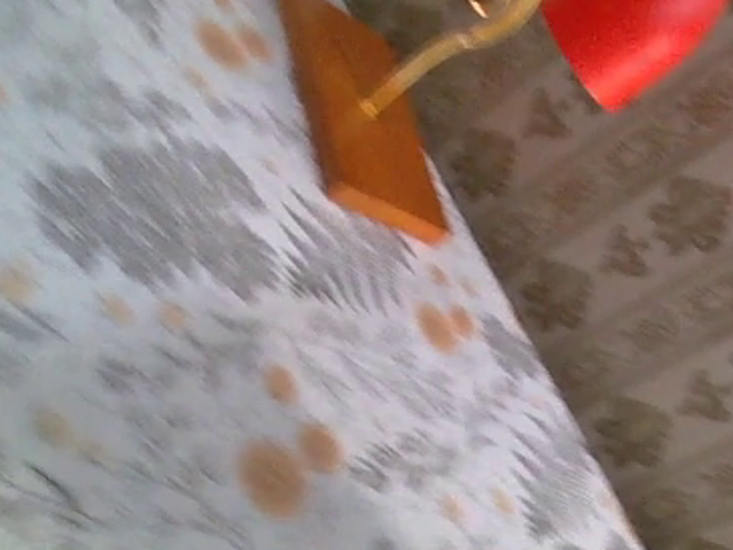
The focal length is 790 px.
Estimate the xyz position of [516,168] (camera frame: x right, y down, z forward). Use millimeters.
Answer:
(137, -97, 719)

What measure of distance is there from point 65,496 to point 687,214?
52.7 cm

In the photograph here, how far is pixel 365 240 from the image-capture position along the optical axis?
1.805 ft

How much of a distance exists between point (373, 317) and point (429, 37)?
0.360 m

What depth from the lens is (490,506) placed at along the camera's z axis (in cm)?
49.0

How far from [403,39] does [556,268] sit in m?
0.269

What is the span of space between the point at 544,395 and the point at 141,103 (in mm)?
374

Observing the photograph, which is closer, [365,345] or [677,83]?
[365,345]

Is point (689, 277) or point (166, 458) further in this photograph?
point (689, 277)

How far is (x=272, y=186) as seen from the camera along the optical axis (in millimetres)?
503

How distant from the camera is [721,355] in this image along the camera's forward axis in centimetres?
62.7

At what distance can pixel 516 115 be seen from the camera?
0.716 metres

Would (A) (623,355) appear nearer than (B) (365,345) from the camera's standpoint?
No

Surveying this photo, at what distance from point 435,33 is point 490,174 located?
0.144 metres

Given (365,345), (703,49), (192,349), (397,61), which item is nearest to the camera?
(192,349)

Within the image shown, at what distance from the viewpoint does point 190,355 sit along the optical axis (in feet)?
1.240

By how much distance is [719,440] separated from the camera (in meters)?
0.631

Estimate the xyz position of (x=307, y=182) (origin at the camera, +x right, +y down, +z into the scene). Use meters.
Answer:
(-0.039, -0.061, 0.534)

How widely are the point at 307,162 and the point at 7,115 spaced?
8.27 inches

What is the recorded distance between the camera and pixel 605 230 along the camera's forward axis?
0.677 metres

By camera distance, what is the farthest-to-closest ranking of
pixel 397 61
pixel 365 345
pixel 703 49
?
pixel 397 61
pixel 703 49
pixel 365 345

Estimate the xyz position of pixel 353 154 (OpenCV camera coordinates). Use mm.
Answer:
(-8, -84, 566)

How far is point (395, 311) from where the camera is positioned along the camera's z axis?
1.743ft
